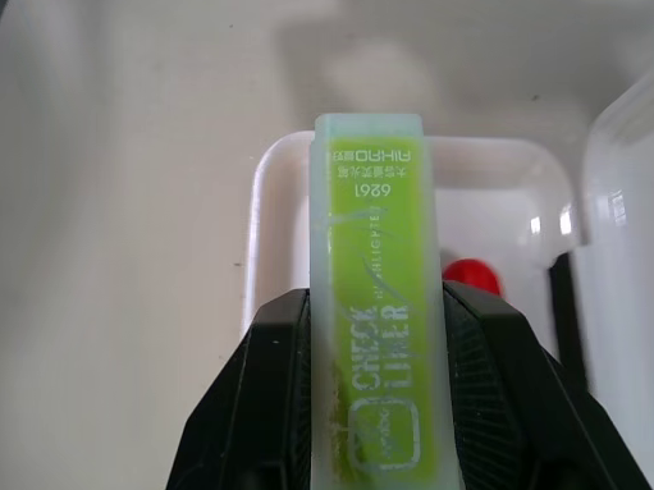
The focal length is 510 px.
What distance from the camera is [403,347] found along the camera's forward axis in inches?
3.32

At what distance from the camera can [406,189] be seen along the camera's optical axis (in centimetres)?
9.6

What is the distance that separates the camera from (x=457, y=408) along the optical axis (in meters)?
0.081

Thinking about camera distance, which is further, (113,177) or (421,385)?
(113,177)

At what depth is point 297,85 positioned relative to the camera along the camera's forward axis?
0.163 meters

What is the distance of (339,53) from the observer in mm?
167

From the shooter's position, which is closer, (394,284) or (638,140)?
(394,284)

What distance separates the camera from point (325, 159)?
0.099 m

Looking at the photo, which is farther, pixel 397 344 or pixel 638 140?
pixel 638 140

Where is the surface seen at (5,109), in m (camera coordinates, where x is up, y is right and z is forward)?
(0.042, -0.099, 0.156)

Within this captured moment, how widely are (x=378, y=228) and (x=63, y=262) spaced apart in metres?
0.098

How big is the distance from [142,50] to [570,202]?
14.1 centimetres

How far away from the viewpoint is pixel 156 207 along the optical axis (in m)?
0.148

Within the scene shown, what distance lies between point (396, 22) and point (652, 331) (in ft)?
0.408

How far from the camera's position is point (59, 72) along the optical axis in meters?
0.161

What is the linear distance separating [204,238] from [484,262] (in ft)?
0.255

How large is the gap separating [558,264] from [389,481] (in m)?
0.091

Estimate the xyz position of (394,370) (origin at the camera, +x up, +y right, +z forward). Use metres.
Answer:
(-0.021, 0.011, 0.083)

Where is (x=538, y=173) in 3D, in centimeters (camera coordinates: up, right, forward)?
(2.2, 6.3, 15.1)

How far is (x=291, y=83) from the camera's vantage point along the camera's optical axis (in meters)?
0.163

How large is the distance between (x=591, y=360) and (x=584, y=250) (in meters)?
0.031
